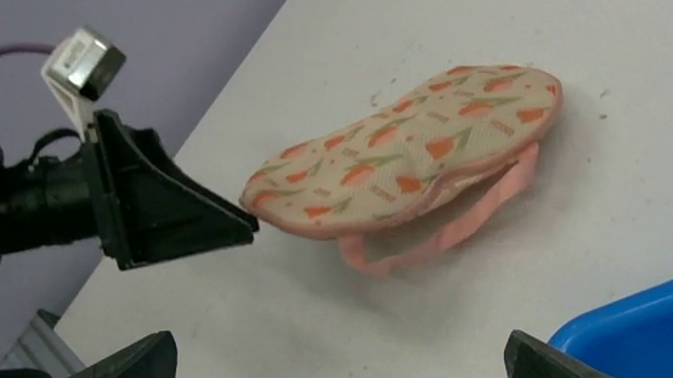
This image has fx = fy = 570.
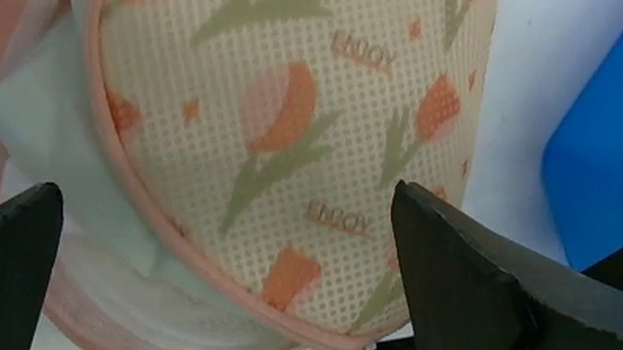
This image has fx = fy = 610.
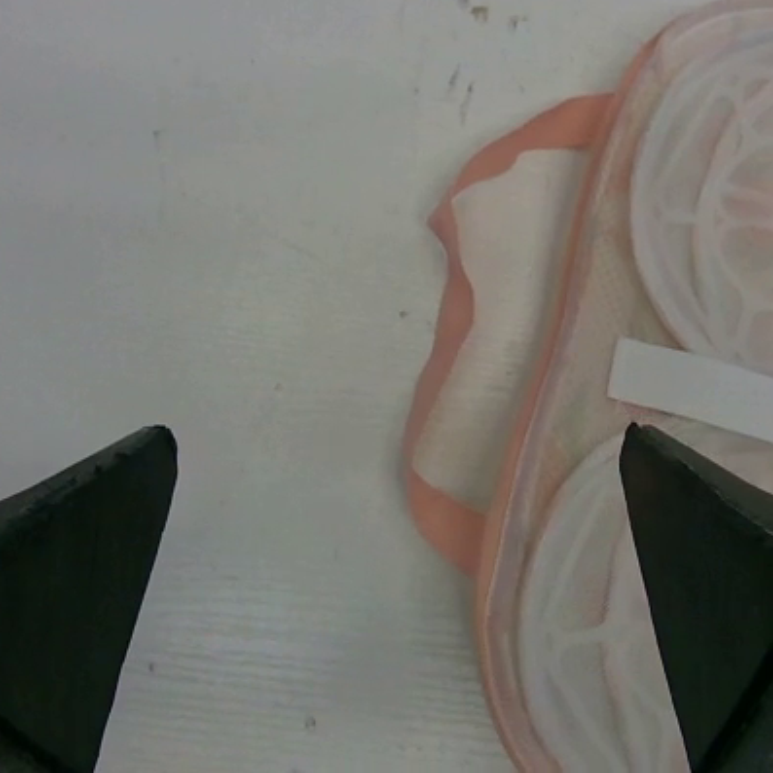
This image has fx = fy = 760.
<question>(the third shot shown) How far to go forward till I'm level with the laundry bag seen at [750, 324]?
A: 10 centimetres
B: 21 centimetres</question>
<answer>A: 10 centimetres</answer>
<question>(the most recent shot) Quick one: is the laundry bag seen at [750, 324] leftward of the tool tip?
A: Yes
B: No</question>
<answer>B: No</answer>
